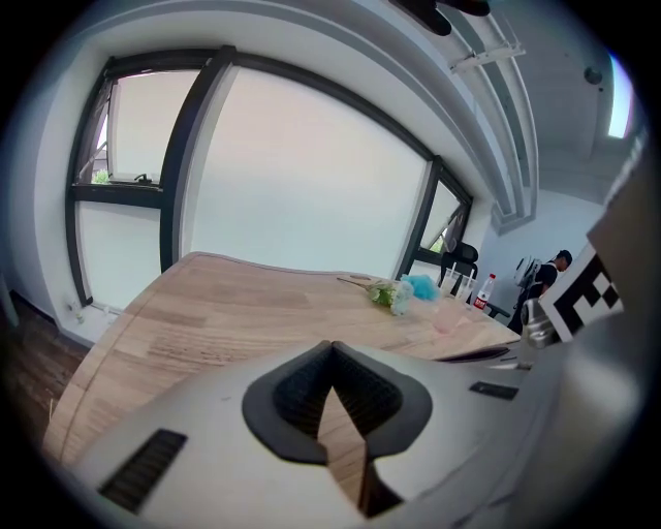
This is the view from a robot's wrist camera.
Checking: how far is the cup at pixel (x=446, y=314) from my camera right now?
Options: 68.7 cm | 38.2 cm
38.2 cm
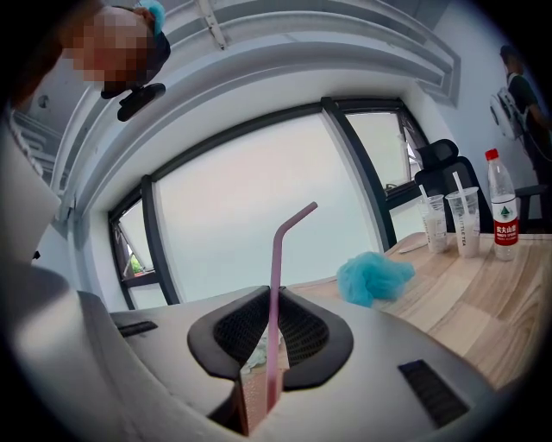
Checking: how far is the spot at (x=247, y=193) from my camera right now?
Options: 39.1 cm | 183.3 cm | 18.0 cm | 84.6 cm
84.6 cm
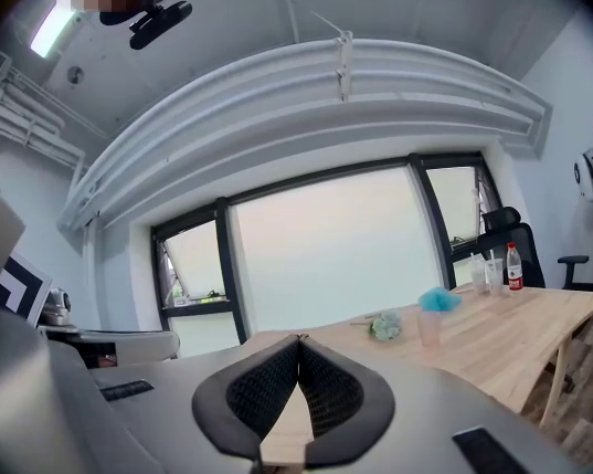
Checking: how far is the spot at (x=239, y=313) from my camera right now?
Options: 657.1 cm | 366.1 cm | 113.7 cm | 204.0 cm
113.7 cm
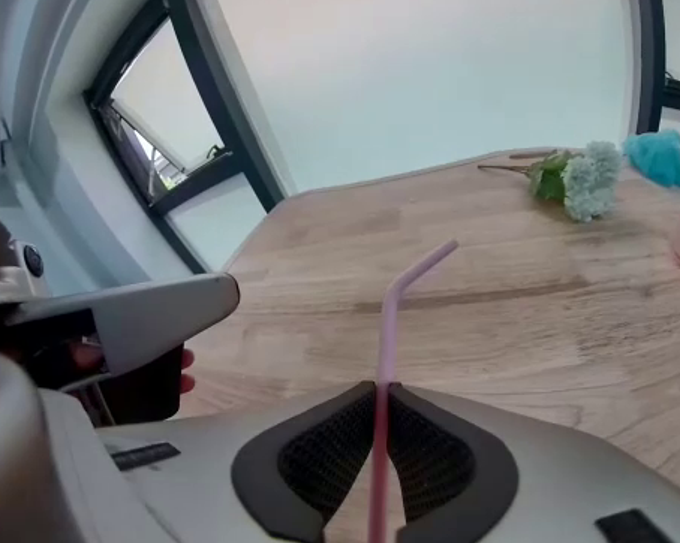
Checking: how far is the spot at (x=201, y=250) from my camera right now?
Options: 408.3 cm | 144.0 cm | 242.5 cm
144.0 cm
